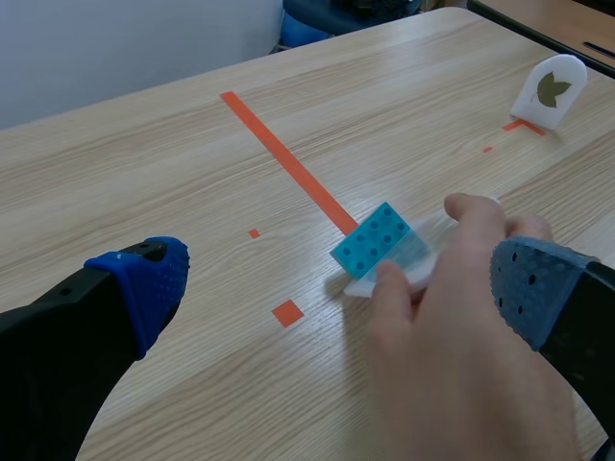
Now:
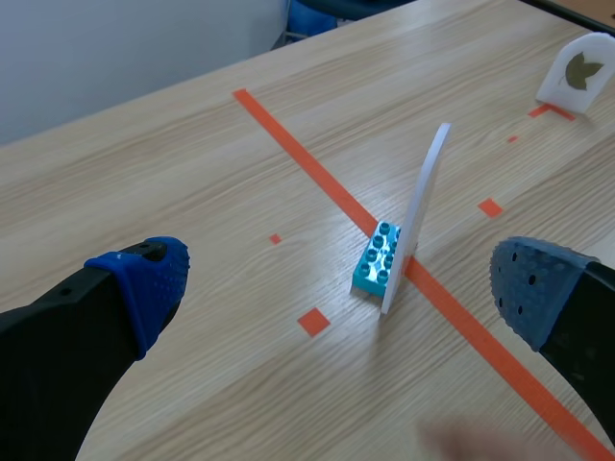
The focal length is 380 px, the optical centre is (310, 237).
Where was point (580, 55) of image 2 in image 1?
[551, 74]
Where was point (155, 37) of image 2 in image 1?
[148, 42]
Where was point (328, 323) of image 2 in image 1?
[301, 314]
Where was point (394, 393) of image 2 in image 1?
[363, 383]
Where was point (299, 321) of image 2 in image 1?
[273, 311]
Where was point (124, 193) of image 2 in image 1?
[107, 184]
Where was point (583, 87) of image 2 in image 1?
[553, 105]
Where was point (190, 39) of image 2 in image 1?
[183, 46]
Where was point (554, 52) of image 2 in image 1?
[530, 72]
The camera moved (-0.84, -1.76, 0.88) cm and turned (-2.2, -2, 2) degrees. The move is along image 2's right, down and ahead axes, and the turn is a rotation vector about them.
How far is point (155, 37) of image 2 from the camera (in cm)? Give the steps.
Same point in image 1: (148, 42)
Lens distortion: small
With the camera's turn undone = (148, 42) rotated by (2.2, 2, -2) degrees = (153, 32)
Disparity in y = 32 - 37 = -5 px, too small to triangulate
Depth by eye ≈ 102.6 cm
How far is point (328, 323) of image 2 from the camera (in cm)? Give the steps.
Same point in image 1: (301, 314)
Lens distortion: small
With the camera's turn undone = (301, 314) rotated by (2.2, 2, -2) degrees = (317, 299)
Disparity in y = 299 - 323 = -24 px
Pixels from centre = 299 - 237 = 62 px
Depth = (focal length × move down - pixels from centre × move ahead) / disparity = (380 × (-1.76) - 62 × 0.88) / (-24) = (-668.8 - 54.56) / (-24) = -723.36 / (-24) = 30.1 cm
